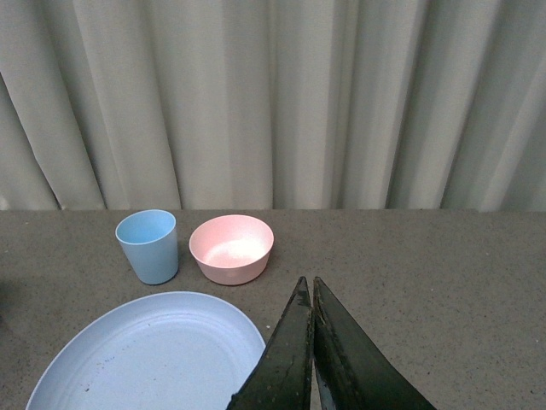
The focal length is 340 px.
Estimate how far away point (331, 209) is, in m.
0.643
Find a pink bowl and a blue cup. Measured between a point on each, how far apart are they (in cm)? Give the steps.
Pink bowl: pixel (230, 247), depth ≈ 53.4 cm
Blue cup: pixel (147, 234), depth ≈ 48.3 cm
Difference in the image plane ≈ 11.6 cm
Depth difference = 53.4 − 48.3 = 5.1 cm
Straight-line distance = √(difference in the image plane² + depth difference²) = √(11.6² + 5.1²) = 12.7 cm
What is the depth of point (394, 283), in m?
0.472
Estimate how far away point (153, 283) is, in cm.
46.7
